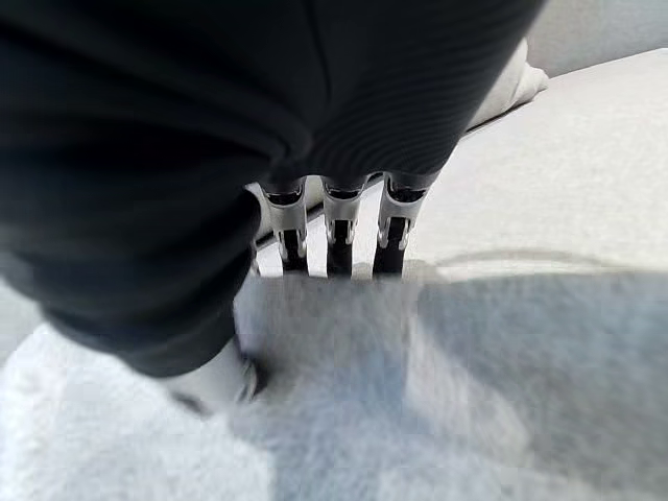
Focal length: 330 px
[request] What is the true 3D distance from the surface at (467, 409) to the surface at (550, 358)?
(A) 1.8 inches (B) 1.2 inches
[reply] B
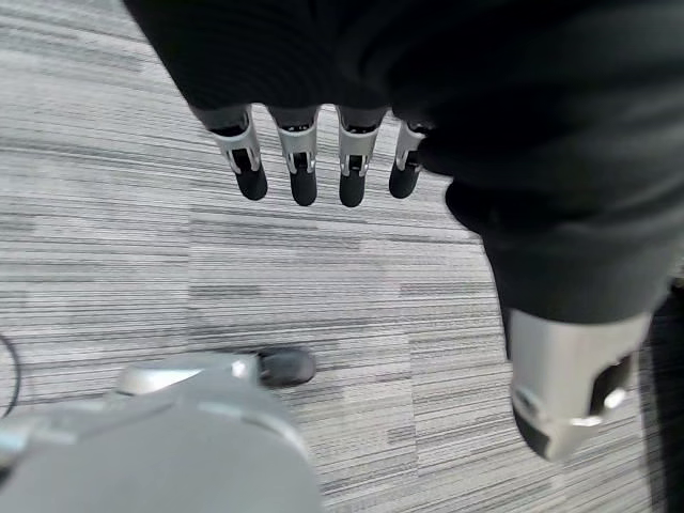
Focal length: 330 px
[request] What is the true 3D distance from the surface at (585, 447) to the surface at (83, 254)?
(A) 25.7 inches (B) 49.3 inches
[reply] B
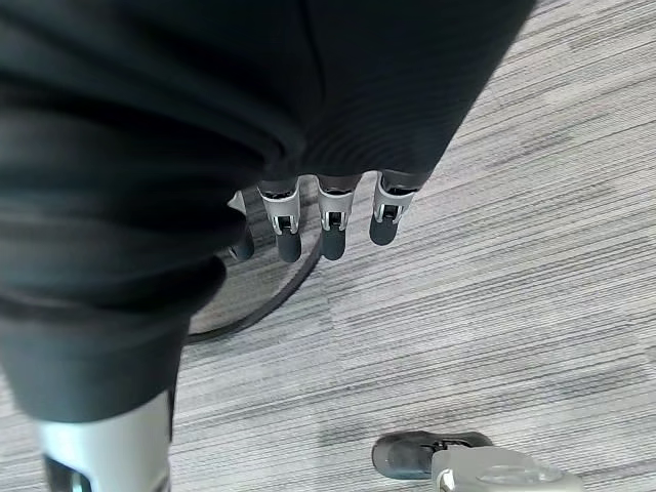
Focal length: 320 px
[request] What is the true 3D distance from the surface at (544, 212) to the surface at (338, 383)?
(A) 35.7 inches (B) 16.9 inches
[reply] B
